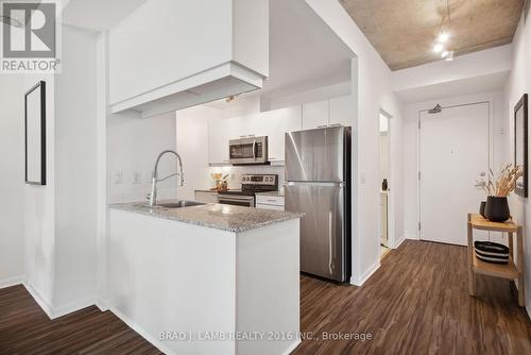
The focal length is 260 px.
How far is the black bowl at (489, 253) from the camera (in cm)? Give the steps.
Opposite edges: (474, 250), (509, 254)
Physical size: about 34.4 cm
Size in pixels = sqrt((509 - 474)^2 + (254 - 250)^2) = 35 px
Depth = focal length * physical size / size in pixels = 260 * 34.4 / 35 = 255.5 cm
